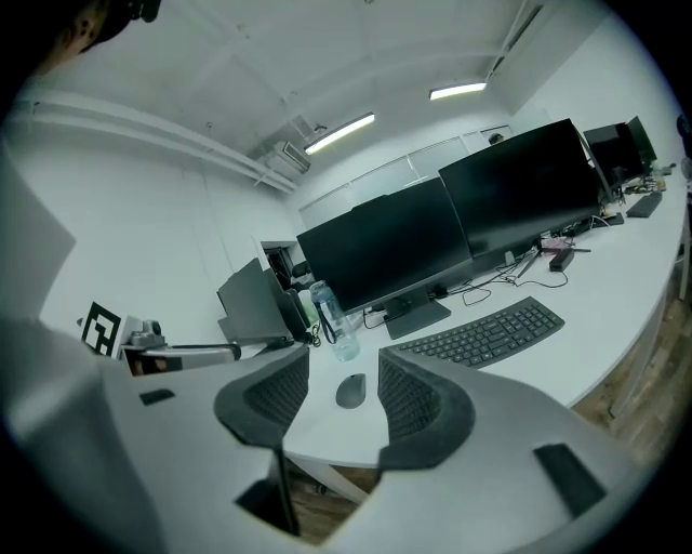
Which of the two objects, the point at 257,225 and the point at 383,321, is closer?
the point at 383,321

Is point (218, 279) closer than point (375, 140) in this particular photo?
Yes

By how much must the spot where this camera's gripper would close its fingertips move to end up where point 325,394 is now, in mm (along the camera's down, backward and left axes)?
(260, -250, 42)

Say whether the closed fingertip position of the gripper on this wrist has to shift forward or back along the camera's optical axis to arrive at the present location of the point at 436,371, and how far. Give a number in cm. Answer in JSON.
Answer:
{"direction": "back", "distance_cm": 3.9}

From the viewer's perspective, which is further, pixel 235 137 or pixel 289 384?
pixel 235 137

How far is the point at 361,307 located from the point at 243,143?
3.21 m

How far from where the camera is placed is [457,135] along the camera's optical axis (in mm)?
2187

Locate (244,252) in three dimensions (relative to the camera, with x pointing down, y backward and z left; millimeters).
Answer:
(-244, -1908, 1295)

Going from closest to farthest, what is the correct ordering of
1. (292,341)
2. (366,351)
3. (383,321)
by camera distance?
(366,351)
(383,321)
(292,341)

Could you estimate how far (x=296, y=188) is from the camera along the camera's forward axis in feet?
10.24

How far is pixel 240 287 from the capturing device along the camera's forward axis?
68.3 cm

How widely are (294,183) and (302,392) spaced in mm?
3716

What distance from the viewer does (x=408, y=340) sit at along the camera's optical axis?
0.45 m

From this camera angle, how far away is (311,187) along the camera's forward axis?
120.08 inches

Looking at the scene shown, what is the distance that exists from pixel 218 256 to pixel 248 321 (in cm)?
126.0

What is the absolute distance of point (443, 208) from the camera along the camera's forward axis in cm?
48.5

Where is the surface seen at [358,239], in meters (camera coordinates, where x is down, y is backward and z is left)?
(-0.103, -0.520, -0.042)

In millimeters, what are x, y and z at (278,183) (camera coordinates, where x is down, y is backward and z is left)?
(-1633, -2686, 1237)

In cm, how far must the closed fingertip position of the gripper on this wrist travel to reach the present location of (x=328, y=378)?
41.0

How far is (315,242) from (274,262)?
8.403ft

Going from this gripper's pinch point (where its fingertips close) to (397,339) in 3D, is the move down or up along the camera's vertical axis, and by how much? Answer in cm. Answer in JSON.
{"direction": "down", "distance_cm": 16.0}

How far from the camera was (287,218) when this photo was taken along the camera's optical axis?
10.655 feet

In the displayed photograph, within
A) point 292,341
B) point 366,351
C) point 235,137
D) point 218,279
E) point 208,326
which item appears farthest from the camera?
point 235,137

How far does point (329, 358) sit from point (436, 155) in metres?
3.52

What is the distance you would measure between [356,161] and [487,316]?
129.57 inches

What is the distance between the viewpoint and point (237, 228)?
74.91 inches

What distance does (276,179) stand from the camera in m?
2.52
